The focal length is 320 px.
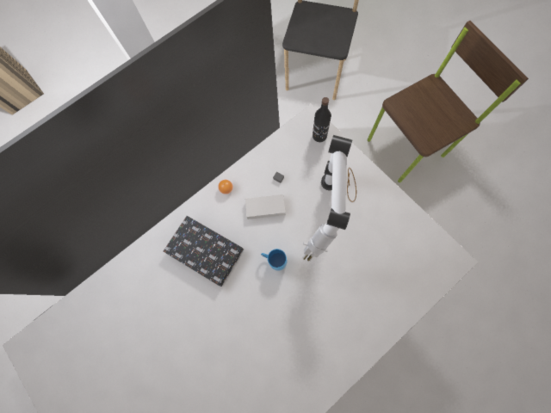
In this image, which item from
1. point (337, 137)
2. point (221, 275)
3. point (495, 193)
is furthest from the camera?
point (495, 193)

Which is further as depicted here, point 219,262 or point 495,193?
point 495,193

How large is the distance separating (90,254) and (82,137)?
95.4cm

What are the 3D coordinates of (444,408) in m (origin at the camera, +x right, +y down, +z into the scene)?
(0.990, 1.182, 1.883)

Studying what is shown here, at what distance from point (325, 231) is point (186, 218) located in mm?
693

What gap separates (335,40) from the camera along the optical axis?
83.35 inches

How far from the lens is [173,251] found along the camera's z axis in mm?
1452

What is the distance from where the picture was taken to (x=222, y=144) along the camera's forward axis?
2022mm

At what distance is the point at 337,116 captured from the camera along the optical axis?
247.4 cm

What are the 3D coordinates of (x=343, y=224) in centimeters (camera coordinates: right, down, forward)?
(22.9, 5.9, 107.5)

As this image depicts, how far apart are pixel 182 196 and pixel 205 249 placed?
0.840 metres

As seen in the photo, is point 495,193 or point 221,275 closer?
point 221,275

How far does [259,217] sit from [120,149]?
698 millimetres

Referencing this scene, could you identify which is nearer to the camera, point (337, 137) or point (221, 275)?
point (337, 137)

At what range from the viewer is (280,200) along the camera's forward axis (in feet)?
4.956

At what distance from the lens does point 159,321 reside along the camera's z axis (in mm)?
1423

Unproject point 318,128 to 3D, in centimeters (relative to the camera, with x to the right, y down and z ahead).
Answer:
(20.4, -36.6, 151.3)

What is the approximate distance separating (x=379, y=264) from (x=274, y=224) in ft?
1.670

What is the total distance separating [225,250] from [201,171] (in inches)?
32.48

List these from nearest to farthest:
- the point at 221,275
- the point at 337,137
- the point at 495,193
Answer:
the point at 337,137
the point at 221,275
the point at 495,193

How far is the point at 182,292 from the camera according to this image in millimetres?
1455

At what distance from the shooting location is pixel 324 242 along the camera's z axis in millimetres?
1153

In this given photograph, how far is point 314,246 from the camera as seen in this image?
46.75 inches
